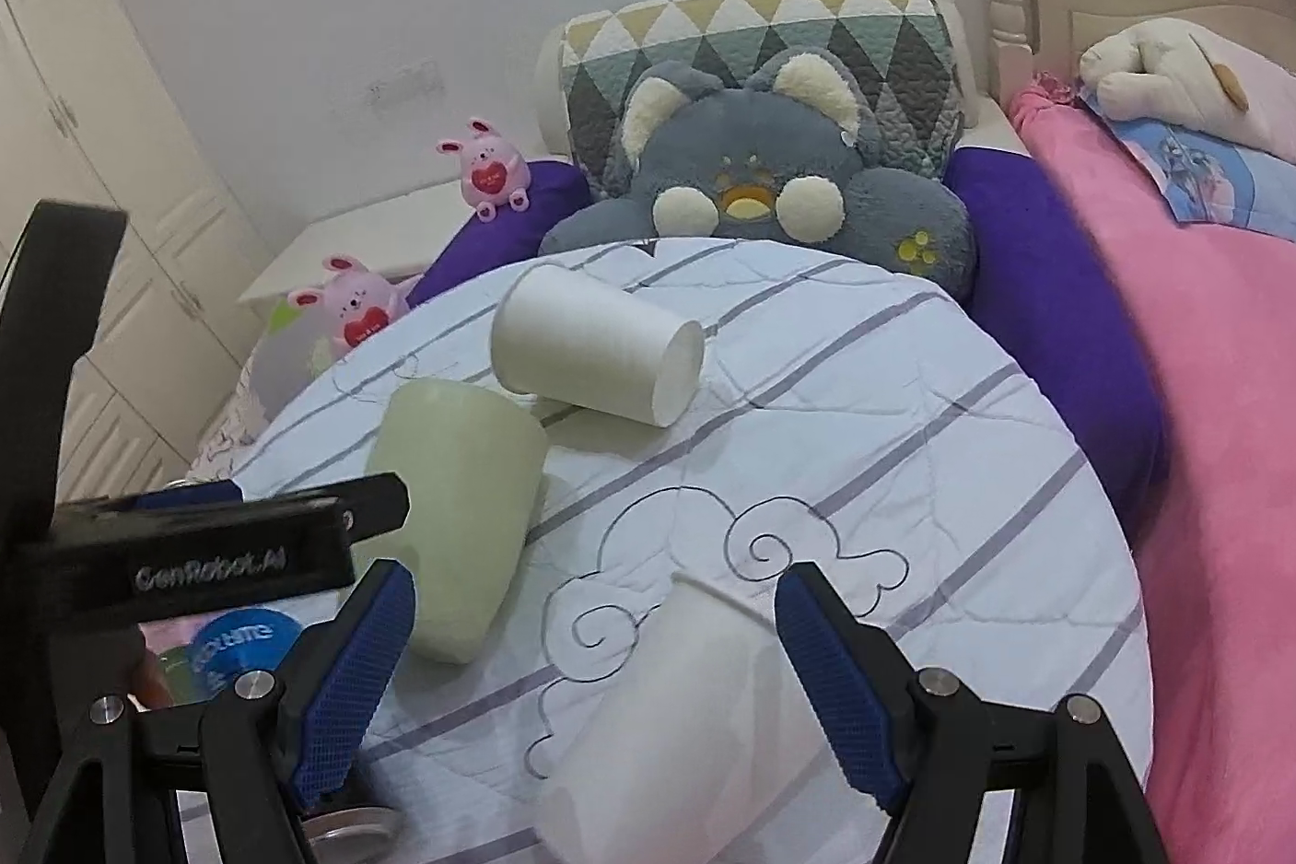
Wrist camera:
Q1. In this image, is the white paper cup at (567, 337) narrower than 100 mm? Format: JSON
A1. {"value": true}

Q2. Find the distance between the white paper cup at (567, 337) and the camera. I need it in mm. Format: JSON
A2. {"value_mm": 254}

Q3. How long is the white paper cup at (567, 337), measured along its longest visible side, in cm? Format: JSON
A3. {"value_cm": 10.0}

